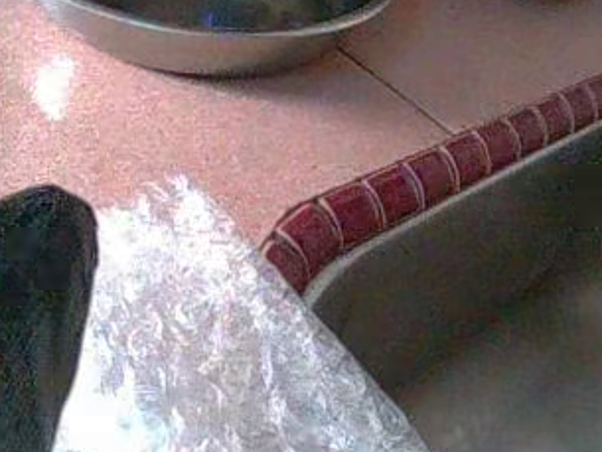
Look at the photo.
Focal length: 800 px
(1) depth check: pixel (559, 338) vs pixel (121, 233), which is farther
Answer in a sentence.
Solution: Pixel (559, 338) is the more distant one.
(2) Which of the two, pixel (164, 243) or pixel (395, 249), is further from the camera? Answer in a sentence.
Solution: Pixel (395, 249), it's more distant.
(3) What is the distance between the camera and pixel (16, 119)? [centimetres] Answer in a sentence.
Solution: It's about 26.0 cm away.
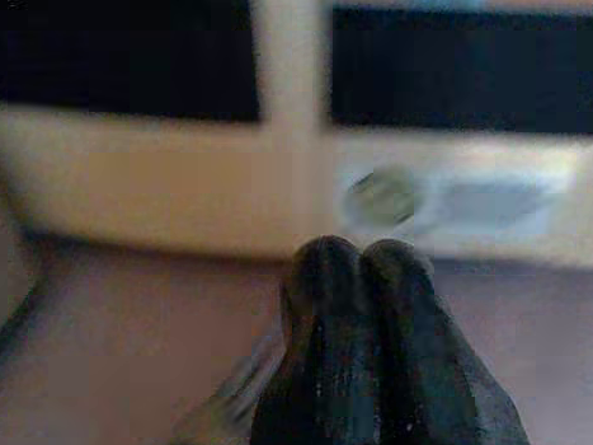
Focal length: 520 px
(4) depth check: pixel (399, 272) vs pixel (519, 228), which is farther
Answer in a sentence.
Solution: Pixel (519, 228) is the more distant one.
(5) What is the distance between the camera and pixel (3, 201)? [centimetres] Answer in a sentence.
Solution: It's about 14.8 cm away.
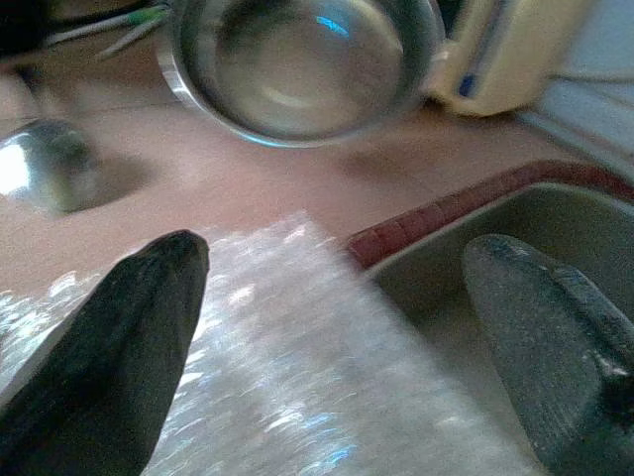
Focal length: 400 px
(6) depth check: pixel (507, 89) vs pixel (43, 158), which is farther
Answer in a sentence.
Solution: Pixel (507, 89) is the more distant one.
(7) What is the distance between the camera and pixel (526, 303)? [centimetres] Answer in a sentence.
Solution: It's about 7.3 cm away.
